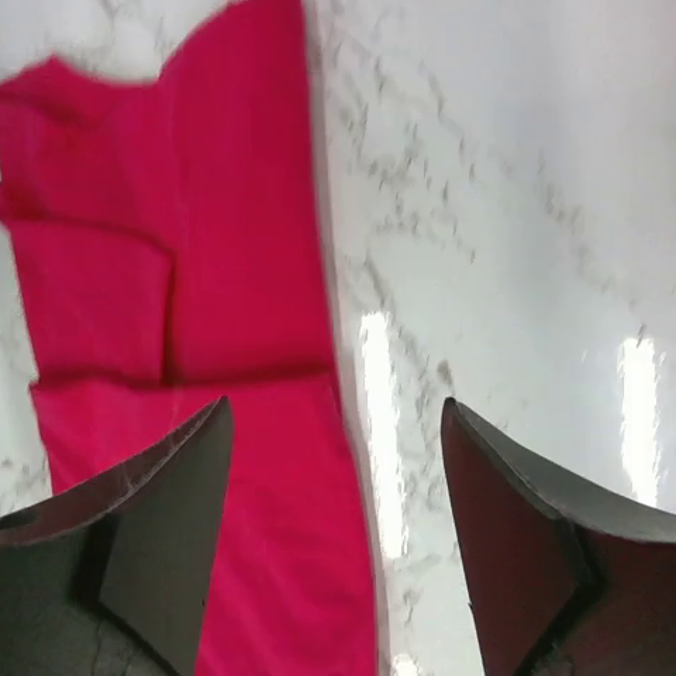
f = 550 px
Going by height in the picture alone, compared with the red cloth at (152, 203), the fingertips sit lower.
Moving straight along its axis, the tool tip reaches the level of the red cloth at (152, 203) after 18.9 cm.
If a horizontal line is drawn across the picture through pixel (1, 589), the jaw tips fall above it.
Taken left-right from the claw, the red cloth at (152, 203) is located 10.8 cm to the left.
